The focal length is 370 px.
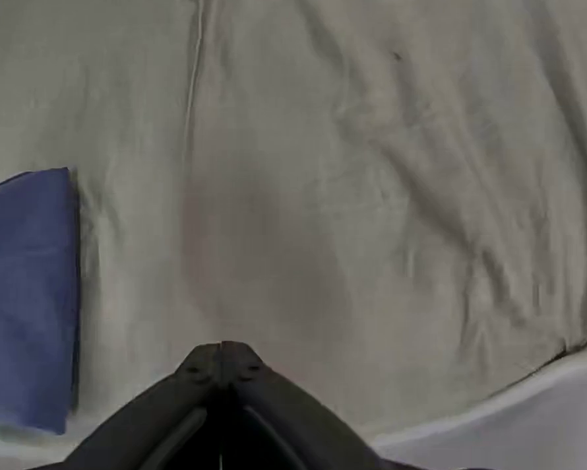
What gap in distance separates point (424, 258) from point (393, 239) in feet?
0.058

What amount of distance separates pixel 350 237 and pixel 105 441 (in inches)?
5.70

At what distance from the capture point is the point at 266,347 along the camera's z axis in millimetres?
179

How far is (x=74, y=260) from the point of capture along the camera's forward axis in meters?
0.214

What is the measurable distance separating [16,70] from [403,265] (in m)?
0.467

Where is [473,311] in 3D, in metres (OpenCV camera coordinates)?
(0.084, 0.036, 0.162)

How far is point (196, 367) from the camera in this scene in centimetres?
9.0

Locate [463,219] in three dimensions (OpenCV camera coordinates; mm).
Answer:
(83, -6, 172)

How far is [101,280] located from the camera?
215 millimetres

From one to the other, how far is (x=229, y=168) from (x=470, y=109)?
140 millimetres

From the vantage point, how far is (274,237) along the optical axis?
19.4 cm

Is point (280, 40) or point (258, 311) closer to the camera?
point (258, 311)

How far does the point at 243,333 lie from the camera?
18.4 centimetres

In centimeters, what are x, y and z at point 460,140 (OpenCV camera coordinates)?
(8.8, -4.6, 18.2)

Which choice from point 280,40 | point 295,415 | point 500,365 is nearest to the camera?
point 295,415

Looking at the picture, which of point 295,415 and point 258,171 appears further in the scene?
point 258,171

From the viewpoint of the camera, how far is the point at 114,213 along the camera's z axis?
0.226 metres

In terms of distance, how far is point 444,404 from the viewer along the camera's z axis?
15.5 cm

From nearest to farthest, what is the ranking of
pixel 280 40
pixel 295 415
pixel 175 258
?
pixel 295 415
pixel 175 258
pixel 280 40

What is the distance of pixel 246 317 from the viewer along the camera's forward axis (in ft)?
0.610

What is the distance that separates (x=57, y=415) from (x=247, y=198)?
18.7 cm

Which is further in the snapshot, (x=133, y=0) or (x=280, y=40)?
(x=133, y=0)

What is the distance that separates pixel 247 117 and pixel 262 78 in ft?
0.098
